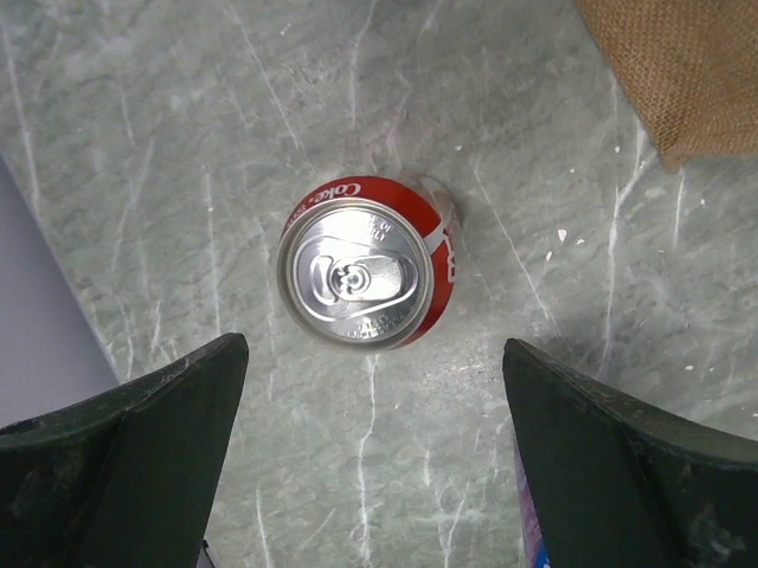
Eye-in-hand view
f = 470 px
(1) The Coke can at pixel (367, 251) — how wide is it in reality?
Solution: 6.1 cm
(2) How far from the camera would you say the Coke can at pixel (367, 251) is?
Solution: 15.1 cm
